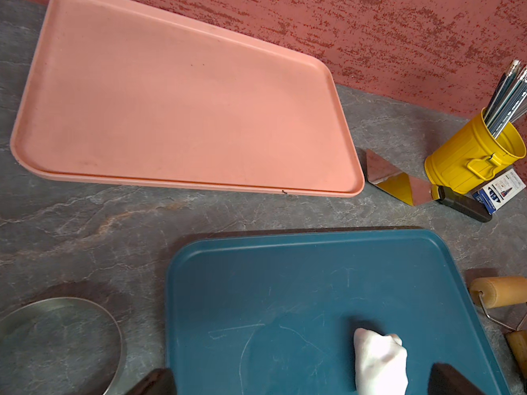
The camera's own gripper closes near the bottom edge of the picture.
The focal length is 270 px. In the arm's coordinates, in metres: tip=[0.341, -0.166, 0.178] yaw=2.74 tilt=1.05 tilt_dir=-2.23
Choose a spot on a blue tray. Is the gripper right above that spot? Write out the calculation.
Blue tray: at (271, 299)
Going straight down, the gripper lands at: (224, 387)
Offset right in the picture ≈ 0.037 m
Offset up in the picture ≈ 0.072 m
Picture right, in the arm's axes = (cos(yaw), sin(yaw)) = (cos(2.74), sin(2.74)) = (-0.920, 0.391)
Picture up, in the arm's axes = (-sin(yaw), cos(yaw)) = (-0.391, -0.920)
Move = offset right × picture right + offset up × picture up = 0.037 × (-0.920, 0.391) + 0.072 × (-0.391, -0.920) = (-0.062, -0.052) m
Target = tip + move = (0.341, -0.166) + (-0.062, -0.052) = (0.279, -0.218) m
Distance to move = √((-0.062)² + (-0.052)²) = 0.081 m
Lined up (within 0.02 m)? 0.081 ≥ 0.02, so no
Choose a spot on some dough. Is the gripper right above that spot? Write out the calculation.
Dough: at (380, 352)
Going straight down, the gripper lands at: (224, 387)
Offset right in the picture ≈ 0.132 m
Offset up in the picture ≈ 0.025 m
Picture right, in the arm's axes = (cos(yaw), sin(yaw)) = (cos(2.74), sin(2.74)) = (-0.920, 0.391)
Picture up, in the arm's axes = (-sin(yaw), cos(yaw)) = (-0.391, -0.920)
Move = offset right × picture right + offset up × picture up = 0.132 × (-0.920, 0.391) + 0.025 × (-0.391, -0.920) = (-0.131, 0.029) m
Target = tip + move = (0.341, -0.166) + (-0.131, 0.029) = (0.210, -0.137) m
Distance to move = √((-0.131)² + 0.029²) = 0.134 m
Lined up (within 0.02 m)? 0.134 ≥ 0.02, so no
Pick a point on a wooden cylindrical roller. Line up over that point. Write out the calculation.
Wooden cylindrical roller: at (505, 291)
Going straight down, the gripper lands at: (224, 387)
Offset right in the picture ≈ 0.367 m
Offset up in the picture ≈ 0.108 m
Picture right, in the arm's axes = (cos(yaw), sin(yaw)) = (cos(2.74), sin(2.74)) = (-0.920, 0.391)
Picture up, in the arm's axes = (-sin(yaw), cos(yaw)) = (-0.391, -0.920)
Move = offset right × picture right + offset up × picture up = 0.367 × (-0.920, 0.391) + 0.108 × (-0.391, -0.920) = (-0.380, 0.044) m
Target = tip + move = (0.341, -0.166) + (-0.380, 0.044) = (-0.039, -0.122) m
Distance to move = √((-0.380)² + 0.044²) = 0.383 m
Lined up before the move (within 0.02 m)? 0.383 ≥ 0.02, so no
